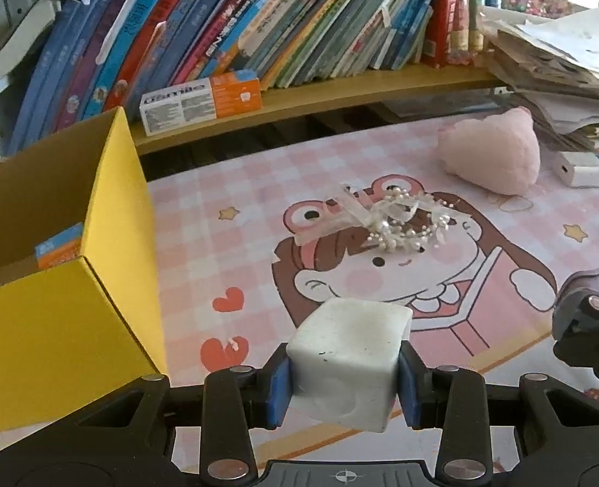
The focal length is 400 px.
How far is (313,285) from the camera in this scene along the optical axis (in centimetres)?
30.1

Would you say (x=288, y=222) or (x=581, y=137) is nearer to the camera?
(x=288, y=222)

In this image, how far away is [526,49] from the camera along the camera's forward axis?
399 mm

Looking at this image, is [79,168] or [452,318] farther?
[79,168]

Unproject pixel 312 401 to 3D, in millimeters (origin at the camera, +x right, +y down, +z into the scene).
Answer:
(4, 54, 132)

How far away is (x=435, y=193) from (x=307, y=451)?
0.887 ft

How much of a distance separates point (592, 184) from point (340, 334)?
1.287 ft

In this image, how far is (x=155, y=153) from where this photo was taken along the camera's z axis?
0.518 m

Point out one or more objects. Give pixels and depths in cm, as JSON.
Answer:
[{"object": "white cube", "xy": [349, 359], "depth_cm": 12.4}, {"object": "toothpaste carton", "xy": [200, 99], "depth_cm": 44.2}, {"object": "small blue-and-orange packet", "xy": [59, 248], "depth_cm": 30.2}, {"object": "truck", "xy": [592, 310], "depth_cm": 16.2}, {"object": "bookshelf", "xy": [260, 42], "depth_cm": 48.2}, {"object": "open yellow box", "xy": [41, 313], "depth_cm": 17.4}]

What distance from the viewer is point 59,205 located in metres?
0.350

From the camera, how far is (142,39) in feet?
1.397

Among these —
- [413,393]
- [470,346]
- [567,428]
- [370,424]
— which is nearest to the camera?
[567,428]

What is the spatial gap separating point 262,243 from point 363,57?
1.130 feet

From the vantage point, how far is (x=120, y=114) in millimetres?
312

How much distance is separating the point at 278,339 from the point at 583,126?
432 mm

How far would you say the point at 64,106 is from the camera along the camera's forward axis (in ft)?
1.434

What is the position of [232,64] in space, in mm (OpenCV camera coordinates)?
(-92, -234, 489)

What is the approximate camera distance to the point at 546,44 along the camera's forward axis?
1.255 feet
